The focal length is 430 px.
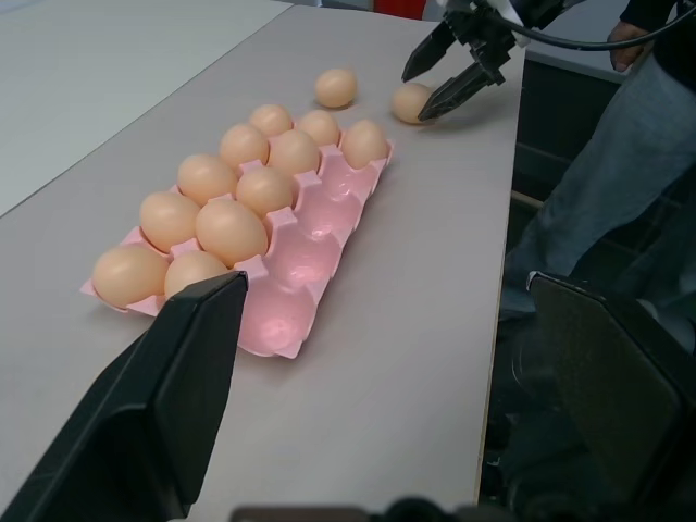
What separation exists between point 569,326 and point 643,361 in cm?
2.1

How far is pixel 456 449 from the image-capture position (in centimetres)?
21.6

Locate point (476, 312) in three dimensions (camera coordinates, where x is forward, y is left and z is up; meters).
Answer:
(0.277, -0.083, -0.032)

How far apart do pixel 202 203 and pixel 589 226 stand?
2.510 feet

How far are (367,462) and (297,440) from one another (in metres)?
0.037

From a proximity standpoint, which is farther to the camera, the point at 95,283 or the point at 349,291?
the point at 349,291

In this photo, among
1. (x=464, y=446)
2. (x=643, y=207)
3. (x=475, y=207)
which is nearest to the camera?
(x=464, y=446)

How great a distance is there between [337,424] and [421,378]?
5.4cm

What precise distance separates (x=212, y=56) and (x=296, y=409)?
1.617ft

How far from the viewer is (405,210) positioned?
0.348 m

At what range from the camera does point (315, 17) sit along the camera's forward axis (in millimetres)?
659

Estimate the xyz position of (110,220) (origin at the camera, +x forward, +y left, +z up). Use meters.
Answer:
(0.329, 0.184, 0.034)

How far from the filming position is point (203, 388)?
0.244ft

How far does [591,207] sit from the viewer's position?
31.09 inches

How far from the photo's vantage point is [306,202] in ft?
1.002

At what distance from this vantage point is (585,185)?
0.784m

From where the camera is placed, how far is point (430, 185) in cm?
37.2

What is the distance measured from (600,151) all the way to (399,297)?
25.47 inches

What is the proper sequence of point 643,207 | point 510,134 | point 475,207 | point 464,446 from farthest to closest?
point 643,207, point 510,134, point 475,207, point 464,446

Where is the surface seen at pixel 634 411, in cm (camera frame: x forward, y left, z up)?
(6.7, -4.6, -2.4)

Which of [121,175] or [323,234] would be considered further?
[121,175]

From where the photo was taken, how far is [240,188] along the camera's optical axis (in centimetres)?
28.3

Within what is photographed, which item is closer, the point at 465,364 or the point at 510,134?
the point at 465,364
